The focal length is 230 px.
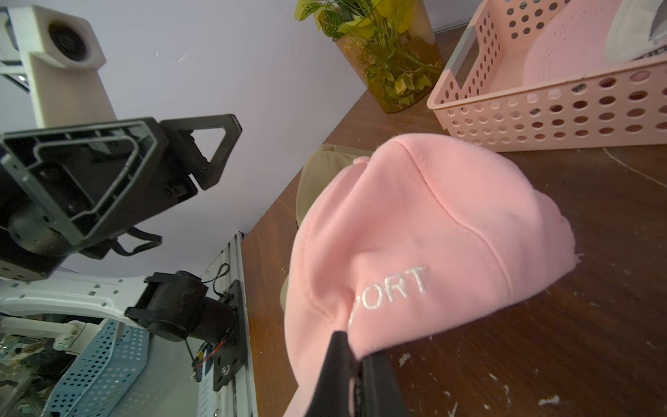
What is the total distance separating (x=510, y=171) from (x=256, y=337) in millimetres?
411

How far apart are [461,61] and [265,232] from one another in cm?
49.6

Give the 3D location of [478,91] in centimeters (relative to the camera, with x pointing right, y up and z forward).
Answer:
(17.9, 14.8, 31.3)

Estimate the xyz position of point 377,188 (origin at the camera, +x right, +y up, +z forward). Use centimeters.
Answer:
(1.5, 0.9, 11.0)

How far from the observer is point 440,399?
19.1 cm

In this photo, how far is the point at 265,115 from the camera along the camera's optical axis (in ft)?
1.944

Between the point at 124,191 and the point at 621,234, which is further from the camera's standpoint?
the point at 621,234

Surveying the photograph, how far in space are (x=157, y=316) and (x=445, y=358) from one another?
1.271 feet

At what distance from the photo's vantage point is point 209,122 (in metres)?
0.202

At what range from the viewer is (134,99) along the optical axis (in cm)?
48.1

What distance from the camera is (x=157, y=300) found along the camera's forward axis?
352 millimetres

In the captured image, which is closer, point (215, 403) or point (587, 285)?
point (587, 285)

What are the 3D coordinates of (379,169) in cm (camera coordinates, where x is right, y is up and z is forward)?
(1.7, 1.8, 11.2)

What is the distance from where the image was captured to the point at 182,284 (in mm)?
377

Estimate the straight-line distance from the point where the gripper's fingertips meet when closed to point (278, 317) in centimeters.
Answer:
32.1

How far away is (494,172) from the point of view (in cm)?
10.6

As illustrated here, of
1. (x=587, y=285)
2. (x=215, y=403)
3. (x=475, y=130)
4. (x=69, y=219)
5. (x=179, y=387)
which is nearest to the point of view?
(x=69, y=219)

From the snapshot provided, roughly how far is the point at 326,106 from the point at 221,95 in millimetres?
258

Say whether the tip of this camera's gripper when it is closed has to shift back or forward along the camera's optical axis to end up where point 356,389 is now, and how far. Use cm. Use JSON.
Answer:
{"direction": "back", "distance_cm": 3.2}

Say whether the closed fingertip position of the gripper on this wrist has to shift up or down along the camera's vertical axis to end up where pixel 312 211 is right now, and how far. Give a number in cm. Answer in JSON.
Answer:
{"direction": "up", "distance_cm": 5.0}

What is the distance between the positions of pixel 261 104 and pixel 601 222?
62.5 cm

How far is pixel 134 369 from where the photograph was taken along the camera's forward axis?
0.604 meters

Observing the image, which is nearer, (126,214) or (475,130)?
(126,214)

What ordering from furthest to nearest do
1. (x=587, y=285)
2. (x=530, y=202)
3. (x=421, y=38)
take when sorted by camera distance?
(x=421, y=38) → (x=587, y=285) → (x=530, y=202)

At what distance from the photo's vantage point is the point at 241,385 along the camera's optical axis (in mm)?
349

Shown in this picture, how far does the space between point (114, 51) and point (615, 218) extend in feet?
2.490

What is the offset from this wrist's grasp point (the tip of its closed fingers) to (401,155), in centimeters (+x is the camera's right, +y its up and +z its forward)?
(2.6, 7.5, 1.7)
